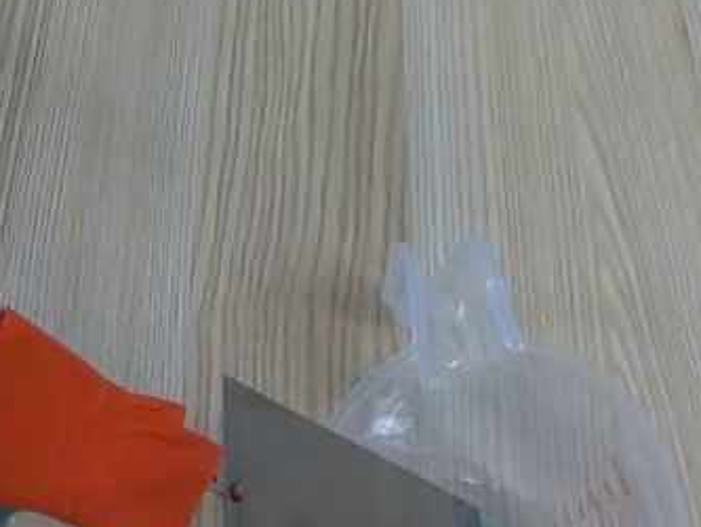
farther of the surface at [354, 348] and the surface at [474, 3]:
the surface at [474, 3]
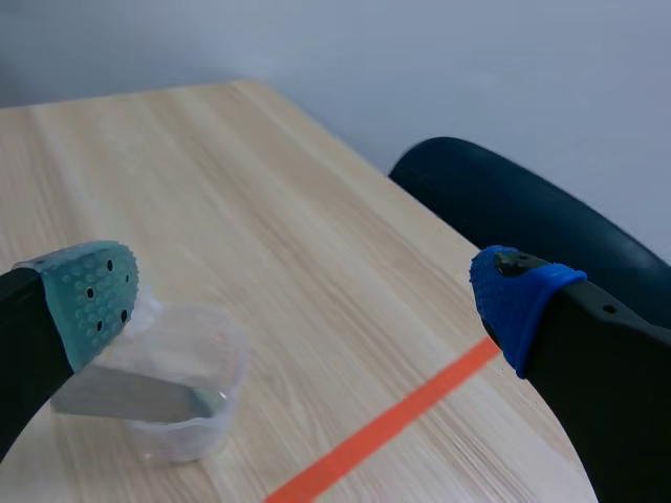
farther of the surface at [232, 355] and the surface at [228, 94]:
the surface at [228, 94]
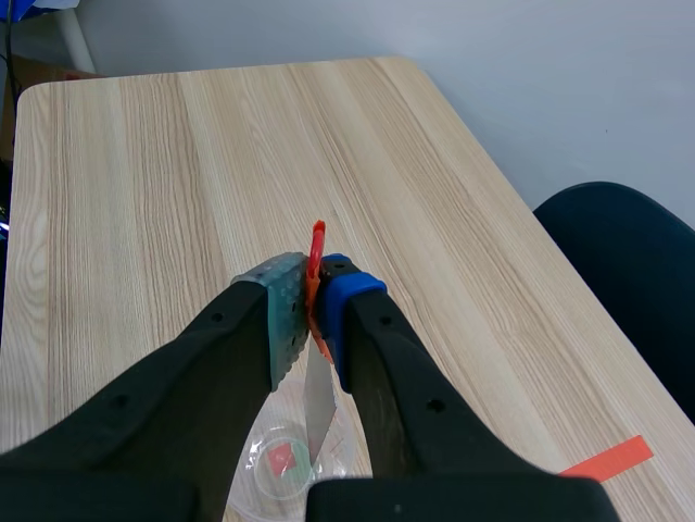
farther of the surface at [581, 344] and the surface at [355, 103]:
the surface at [355, 103]
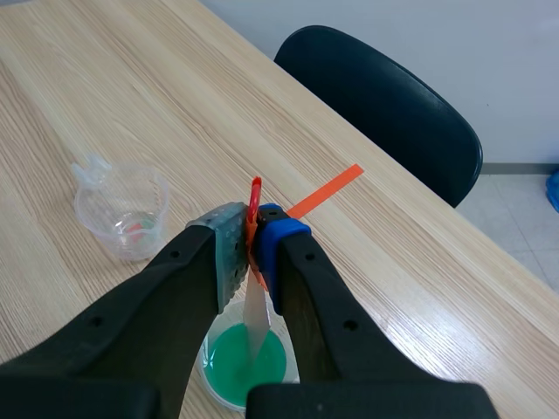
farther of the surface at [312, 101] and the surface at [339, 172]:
the surface at [312, 101]
